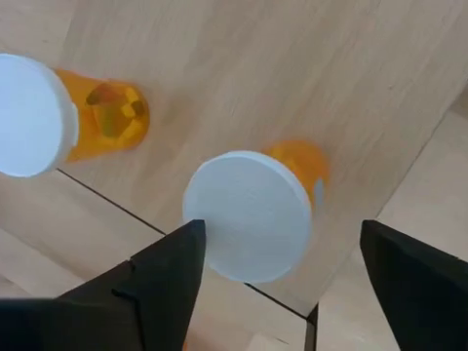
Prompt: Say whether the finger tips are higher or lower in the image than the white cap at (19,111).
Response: lower

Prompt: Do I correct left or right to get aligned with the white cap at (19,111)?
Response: left

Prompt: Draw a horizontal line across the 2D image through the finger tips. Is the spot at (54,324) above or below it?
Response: below

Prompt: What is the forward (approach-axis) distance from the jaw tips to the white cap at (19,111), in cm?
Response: 2.1 cm

